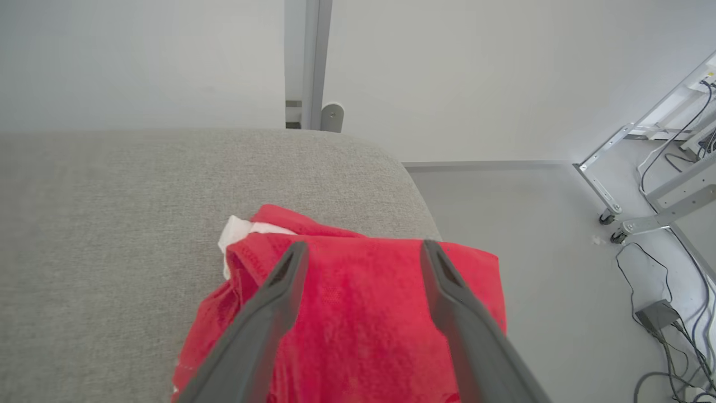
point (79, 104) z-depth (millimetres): 360
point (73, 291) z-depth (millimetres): 183
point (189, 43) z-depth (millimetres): 358
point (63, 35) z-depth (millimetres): 299
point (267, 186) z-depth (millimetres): 293
